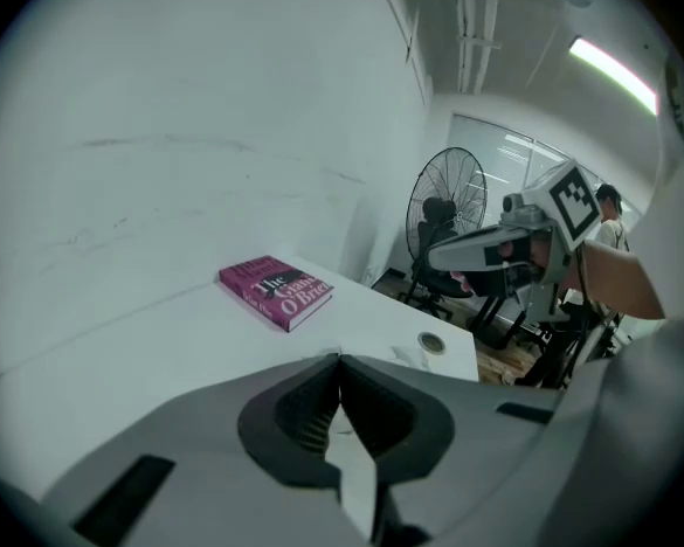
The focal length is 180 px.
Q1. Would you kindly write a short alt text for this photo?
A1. A wide-angle view past a gripper's dark jaws shows a book on a table, with a large fan and a person in the background.

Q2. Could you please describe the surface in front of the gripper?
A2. It is a plain white tabletop set against a scuffed white wall.

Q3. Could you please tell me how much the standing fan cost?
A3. Sorry, the photo can't show its price.

Q4. What's nearer the camera in this picture, point <274, 378> or the small round disc near <432, 343>?
A4. point <274, 378>

